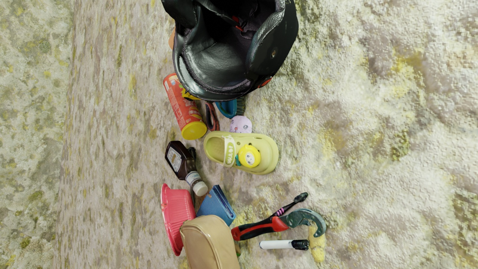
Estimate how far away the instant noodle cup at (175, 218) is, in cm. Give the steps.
Edge pixels: (164, 183), (178, 256)
Real span across the view ≈ 19.7 cm
Span in the image = √((178 - 164)² + (256 - 183)²) = 74 px
Focal length ≈ 340 px
Depth = focal length · real span / span in the image = 340 · 19.7 / 74 = 90.5 cm
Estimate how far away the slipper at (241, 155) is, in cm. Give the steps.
Edge pixels: (204, 140), (278, 159)
Real span across the view ≈ 16.8 cm
Span in the image = √((278 - 204)² + (159 - 140)²) = 76 px
Depth = focal length · real span / span in the image = 340 · 16.8 / 76 = 75.2 cm
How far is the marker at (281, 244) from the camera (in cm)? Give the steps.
Edge pixels: (259, 244), (309, 244)
Real span across the view ≈ 10.1 cm
Span in the image = 309 - 259 = 50 px
Depth = focal length · real span / span in the image = 340 · 10.1 / 50 = 68.7 cm
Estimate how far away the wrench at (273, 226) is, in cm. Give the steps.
Edge pixels: (231, 229), (326, 225)
Real span across the view ≈ 19.8 cm
Span in the image = √((326 - 231)² + (229 - 225)²) = 95 px
Depth = focal length · real span / span in the image = 340 · 19.8 / 95 = 70.9 cm
